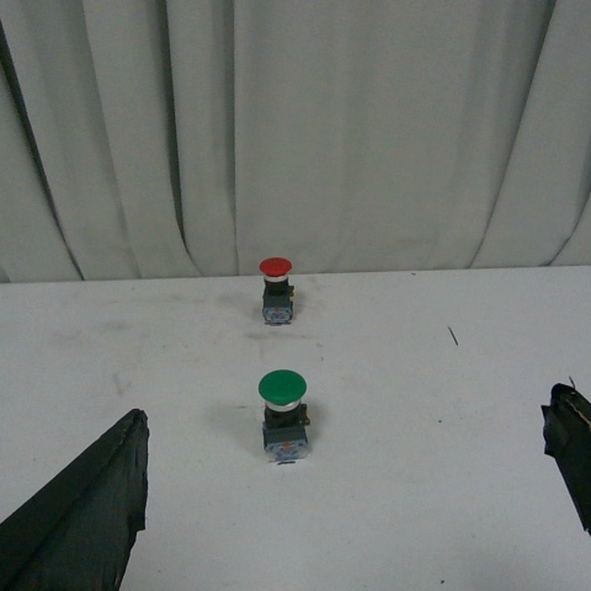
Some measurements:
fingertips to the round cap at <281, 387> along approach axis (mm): 227
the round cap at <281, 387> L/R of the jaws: left
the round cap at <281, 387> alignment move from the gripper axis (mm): left 15, down 184
